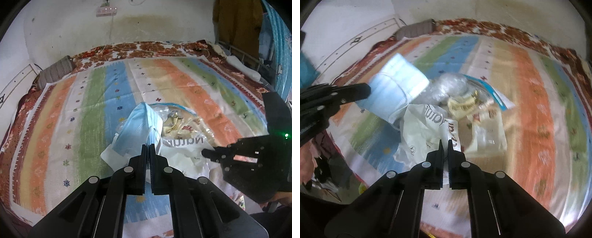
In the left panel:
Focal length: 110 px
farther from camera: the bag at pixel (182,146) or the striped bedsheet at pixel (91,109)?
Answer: The striped bedsheet
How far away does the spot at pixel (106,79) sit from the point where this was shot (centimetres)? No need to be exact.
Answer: 54 centimetres
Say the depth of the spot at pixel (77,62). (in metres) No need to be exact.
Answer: 0.74 metres
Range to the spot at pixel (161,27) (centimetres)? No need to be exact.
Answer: 80 centimetres
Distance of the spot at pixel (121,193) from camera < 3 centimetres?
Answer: No
